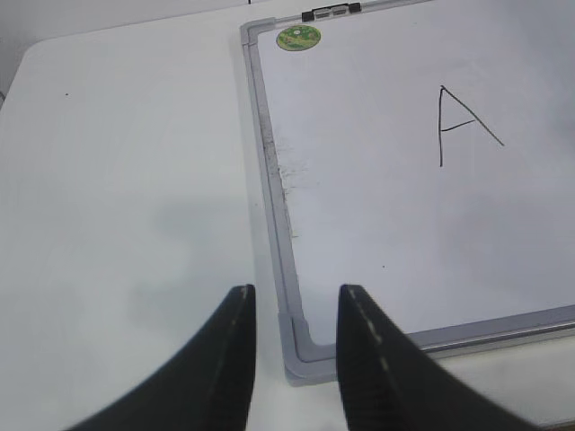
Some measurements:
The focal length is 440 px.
(1) what is distance of the blackboard at (x=296, y=358) to the camera
Solution: Roughly 11.8 in from the viewpoint.
(2) What would it take, sideways and vertically, for the arm to point at the blackboard at (x=296, y=358)?
Solution: You'd go 0.1 in to the right and 5.3 in down.
